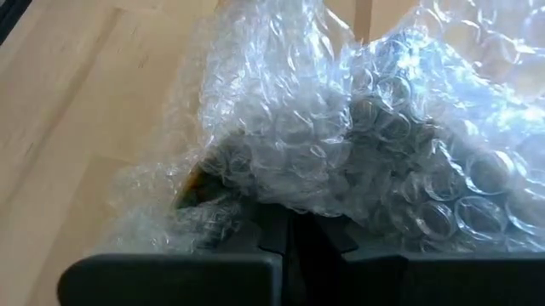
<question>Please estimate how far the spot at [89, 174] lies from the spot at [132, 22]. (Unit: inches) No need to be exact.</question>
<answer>4 in</answer>
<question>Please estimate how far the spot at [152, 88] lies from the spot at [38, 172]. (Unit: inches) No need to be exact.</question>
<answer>3 in</answer>
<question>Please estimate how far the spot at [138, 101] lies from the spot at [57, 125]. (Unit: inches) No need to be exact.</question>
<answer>2 in</answer>
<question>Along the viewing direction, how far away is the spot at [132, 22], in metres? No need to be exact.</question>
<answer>0.19 m</answer>
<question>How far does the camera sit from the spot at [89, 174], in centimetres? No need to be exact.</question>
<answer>16 cm</answer>
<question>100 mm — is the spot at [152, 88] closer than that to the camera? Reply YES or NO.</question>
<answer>NO</answer>
